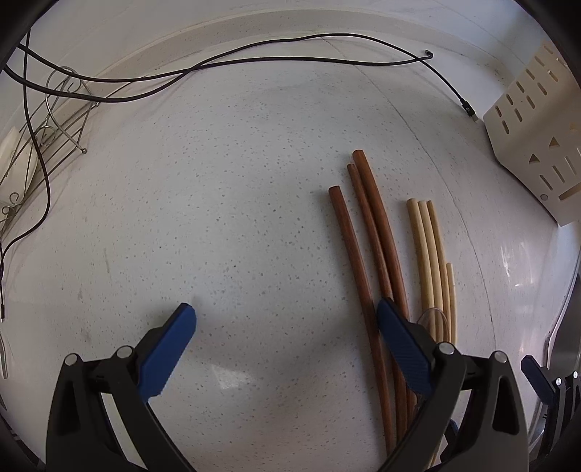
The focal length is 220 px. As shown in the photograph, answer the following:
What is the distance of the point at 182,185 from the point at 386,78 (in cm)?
21.9

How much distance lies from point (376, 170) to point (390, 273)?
6.9 cm

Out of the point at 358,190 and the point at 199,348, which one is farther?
the point at 358,190

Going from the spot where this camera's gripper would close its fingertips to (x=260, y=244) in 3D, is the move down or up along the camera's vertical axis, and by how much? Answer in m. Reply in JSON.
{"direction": "up", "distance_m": 0.034}

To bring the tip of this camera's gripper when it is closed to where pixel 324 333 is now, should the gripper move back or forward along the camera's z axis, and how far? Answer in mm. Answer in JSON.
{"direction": "back", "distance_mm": 19}

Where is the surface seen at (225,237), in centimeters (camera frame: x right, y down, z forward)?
(-3.5, -0.3, 12.4)

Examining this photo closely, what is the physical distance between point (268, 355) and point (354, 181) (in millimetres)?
114

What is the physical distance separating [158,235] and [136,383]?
9.4 centimetres

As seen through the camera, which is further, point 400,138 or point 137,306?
point 400,138

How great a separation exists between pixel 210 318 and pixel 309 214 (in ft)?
0.266

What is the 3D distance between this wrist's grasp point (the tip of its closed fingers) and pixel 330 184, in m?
0.077

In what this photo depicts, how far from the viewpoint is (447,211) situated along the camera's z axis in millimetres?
130

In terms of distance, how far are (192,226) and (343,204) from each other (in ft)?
0.298

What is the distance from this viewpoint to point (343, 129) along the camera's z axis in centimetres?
14.4

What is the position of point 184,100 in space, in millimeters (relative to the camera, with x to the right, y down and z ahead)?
(-92, -129, 154)

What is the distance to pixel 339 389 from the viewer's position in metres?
0.104

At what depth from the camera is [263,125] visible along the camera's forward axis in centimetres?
14.4

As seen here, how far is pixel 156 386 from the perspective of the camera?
0.201ft

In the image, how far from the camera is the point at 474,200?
13.3 cm

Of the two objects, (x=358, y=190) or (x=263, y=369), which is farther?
(x=358, y=190)

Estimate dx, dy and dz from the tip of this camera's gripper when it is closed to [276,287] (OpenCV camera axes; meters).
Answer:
(-0.005, -0.011, -0.013)

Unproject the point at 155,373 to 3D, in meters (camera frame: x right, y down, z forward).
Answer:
(-0.051, 0.050, 0.064)

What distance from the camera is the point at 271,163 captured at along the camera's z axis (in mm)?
136

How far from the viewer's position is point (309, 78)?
160 mm

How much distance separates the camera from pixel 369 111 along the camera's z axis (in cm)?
15.0
